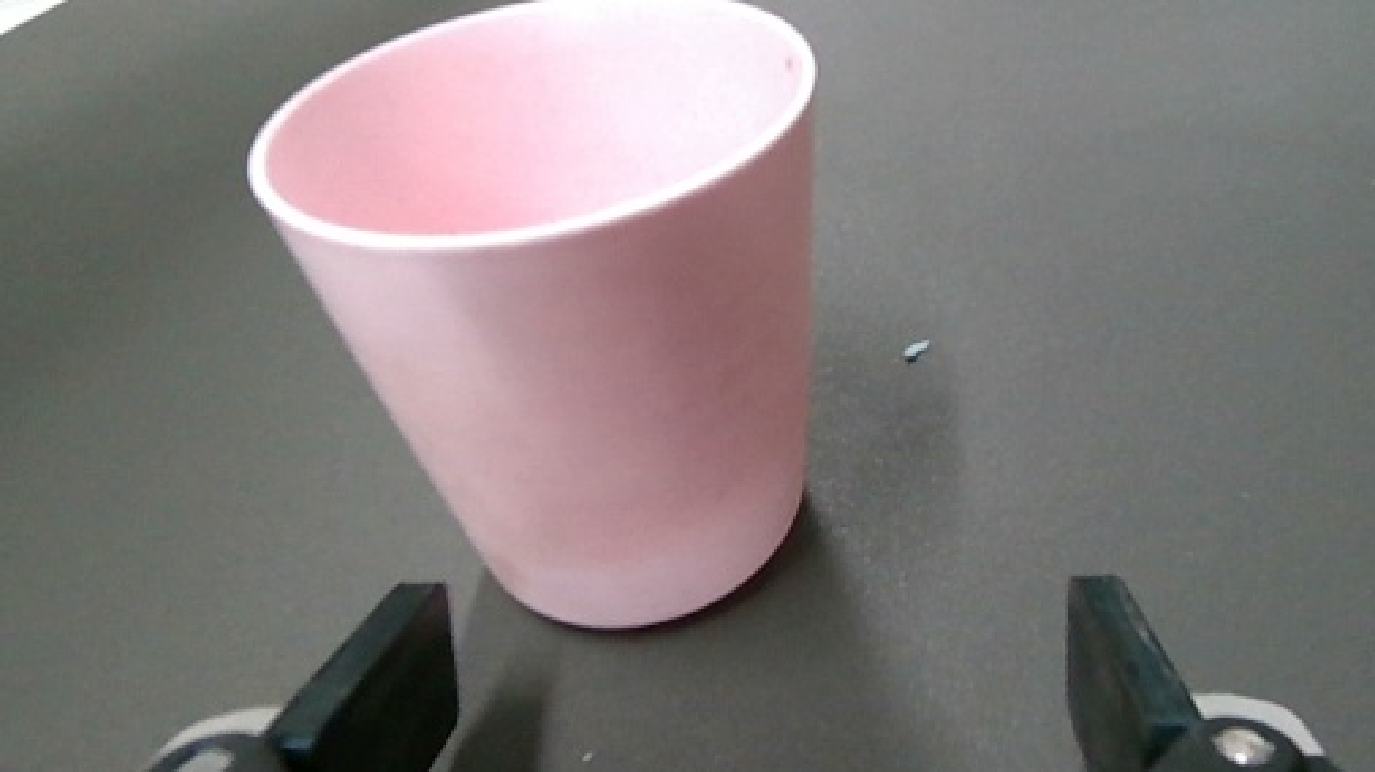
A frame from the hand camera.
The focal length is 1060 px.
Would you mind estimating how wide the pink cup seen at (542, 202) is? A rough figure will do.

6 cm

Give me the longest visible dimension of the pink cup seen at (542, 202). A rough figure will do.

10 cm

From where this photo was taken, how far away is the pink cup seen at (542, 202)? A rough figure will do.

18 cm

